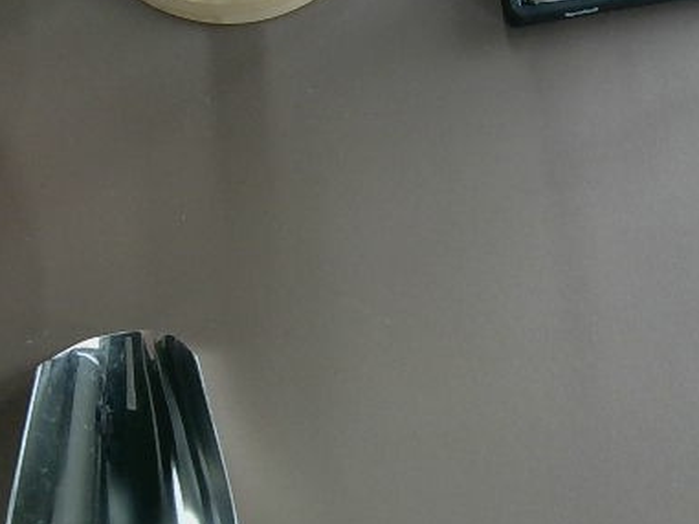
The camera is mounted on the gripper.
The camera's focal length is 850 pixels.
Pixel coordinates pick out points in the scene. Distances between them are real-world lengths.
How long would a straight line from pixel (x=351, y=189) to pixel (x=173, y=394) be? A rough figure will do. Answer in a sentence.

A string stretched from pixel (x=351, y=189) to pixel (x=173, y=394) would measure 5 in.

Pixel (x=342, y=378) and pixel (x=610, y=502): distance? A rough figure will do. Tell me briefly.

The estimated distance from pixel (x=610, y=502) to pixel (x=342, y=378) is 5 in.

How far off is pixel (x=351, y=303) from pixel (x=668, y=33)? A rough figure will do. Tell me briefly.

The straight-line distance between pixel (x=668, y=33) and pixel (x=351, y=303) is 8 in.

How far off is pixel (x=668, y=33) from whoever took this picture? A rough figure will do. Tell me briefly.

The distance between the lens and pixel (x=668, y=33) is 16 in.

What is the distance between the camera and pixel (x=454, y=198)? A rough figure will do. Answer in a sentence.

From the viewpoint of this photo, pixel (x=454, y=198) is 16 in away.

